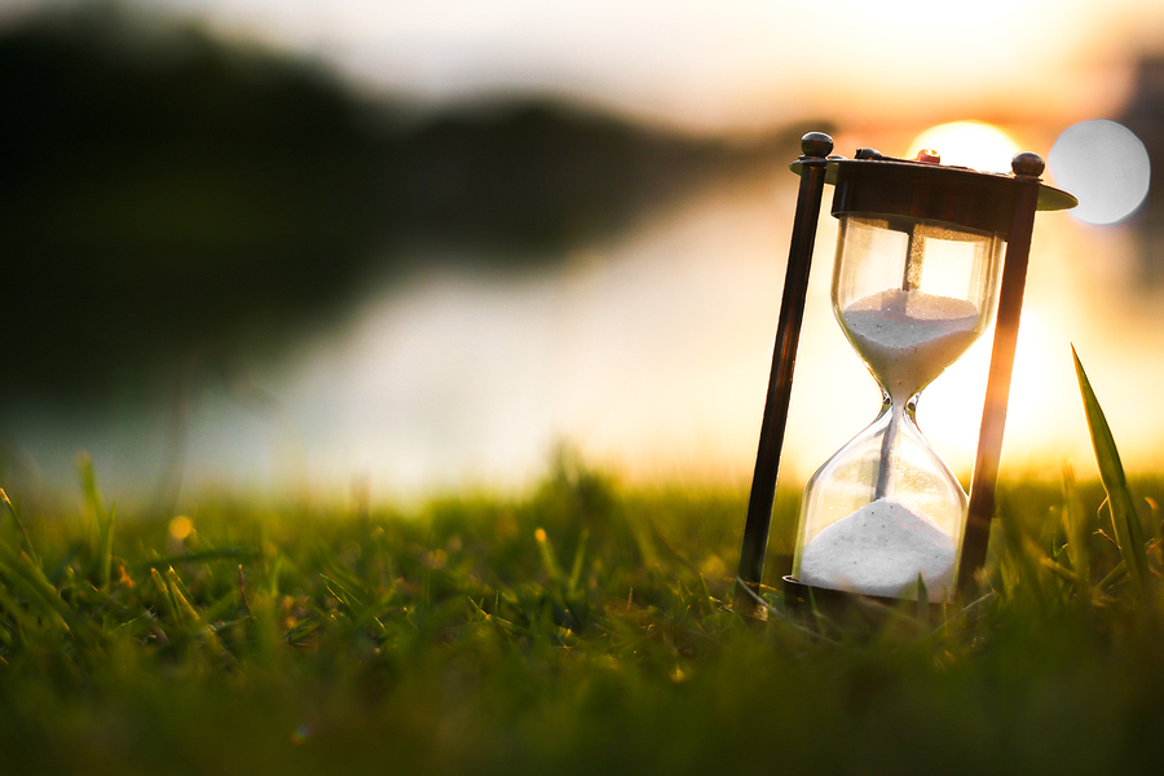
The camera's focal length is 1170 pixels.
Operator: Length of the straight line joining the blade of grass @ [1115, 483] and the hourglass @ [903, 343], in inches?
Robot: 2.2
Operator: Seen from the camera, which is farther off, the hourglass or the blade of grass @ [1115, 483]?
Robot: hourglass
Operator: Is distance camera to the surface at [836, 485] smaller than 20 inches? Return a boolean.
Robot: True
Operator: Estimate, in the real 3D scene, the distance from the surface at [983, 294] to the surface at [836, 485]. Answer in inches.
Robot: 2.0
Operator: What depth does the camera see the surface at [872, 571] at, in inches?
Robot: 9.6
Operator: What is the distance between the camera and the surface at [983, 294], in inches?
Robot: 9.9
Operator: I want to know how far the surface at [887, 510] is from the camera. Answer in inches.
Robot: 9.8
